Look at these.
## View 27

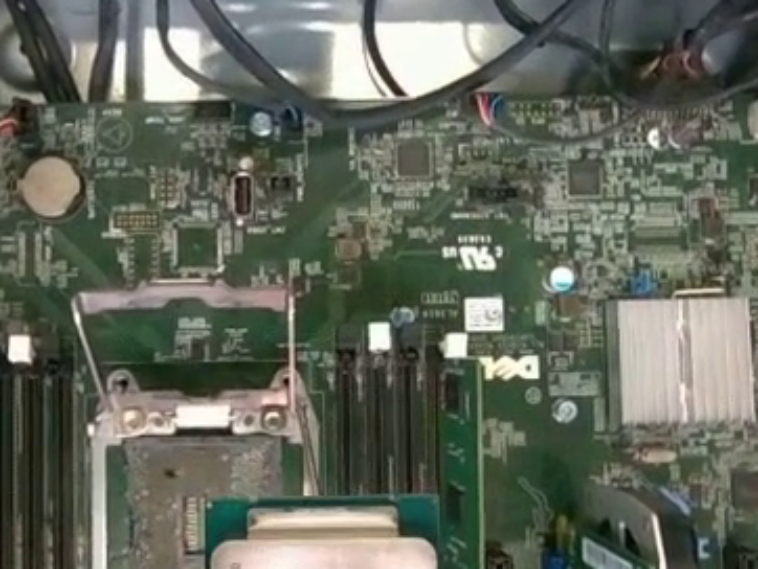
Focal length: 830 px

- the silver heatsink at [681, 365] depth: 26.8 cm.
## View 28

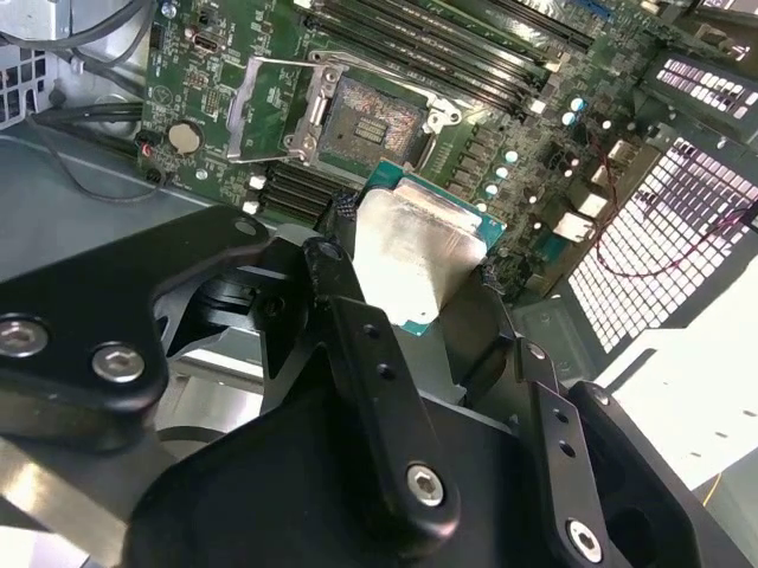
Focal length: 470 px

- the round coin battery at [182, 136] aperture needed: 2.2 cm.
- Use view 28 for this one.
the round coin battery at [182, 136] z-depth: 30.8 cm.
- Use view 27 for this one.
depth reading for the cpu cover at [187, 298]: 27.9 cm.
